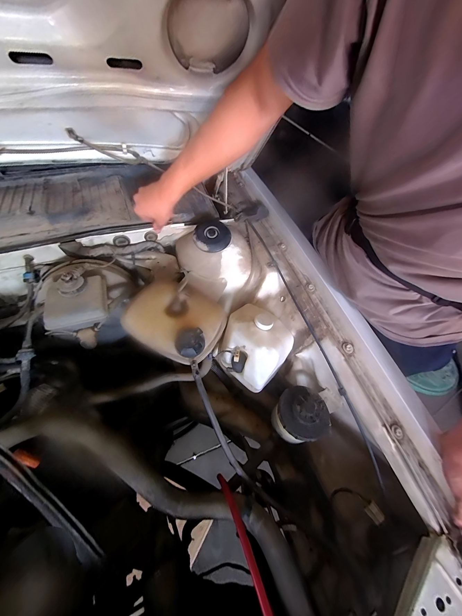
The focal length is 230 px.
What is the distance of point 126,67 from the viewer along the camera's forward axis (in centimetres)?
34.9

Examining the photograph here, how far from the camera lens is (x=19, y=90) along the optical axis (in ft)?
1.099

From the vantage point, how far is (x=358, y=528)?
47.2cm

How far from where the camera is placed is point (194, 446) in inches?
43.69

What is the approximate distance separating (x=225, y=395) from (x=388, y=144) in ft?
2.183

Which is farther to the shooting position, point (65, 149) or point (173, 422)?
point (173, 422)

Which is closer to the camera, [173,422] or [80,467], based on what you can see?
[80,467]

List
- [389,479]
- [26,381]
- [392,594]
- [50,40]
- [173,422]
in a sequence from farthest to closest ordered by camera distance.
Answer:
[173,422] > [389,479] > [26,381] > [392,594] > [50,40]

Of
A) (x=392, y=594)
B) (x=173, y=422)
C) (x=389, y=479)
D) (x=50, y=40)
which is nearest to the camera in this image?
(x=50, y=40)

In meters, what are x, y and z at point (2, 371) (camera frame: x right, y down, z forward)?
(-0.515, 0.144, 0.512)

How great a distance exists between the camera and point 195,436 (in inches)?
44.68

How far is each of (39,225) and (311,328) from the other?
0.687m

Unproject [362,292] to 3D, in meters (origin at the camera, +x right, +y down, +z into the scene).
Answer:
(0.256, -0.029, 0.442)

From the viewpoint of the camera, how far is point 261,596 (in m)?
0.310

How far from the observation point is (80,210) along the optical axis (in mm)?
570

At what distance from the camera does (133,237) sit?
2.039ft

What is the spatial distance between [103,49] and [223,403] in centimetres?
78.3

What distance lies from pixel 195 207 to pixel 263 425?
65.6 cm

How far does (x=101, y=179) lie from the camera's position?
66.2 centimetres

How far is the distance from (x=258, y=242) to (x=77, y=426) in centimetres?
61.0

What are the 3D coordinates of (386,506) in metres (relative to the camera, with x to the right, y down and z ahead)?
(0.329, 0.420, 0.481)

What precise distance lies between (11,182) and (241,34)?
0.672 metres

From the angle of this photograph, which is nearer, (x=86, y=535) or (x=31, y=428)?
(x=86, y=535)
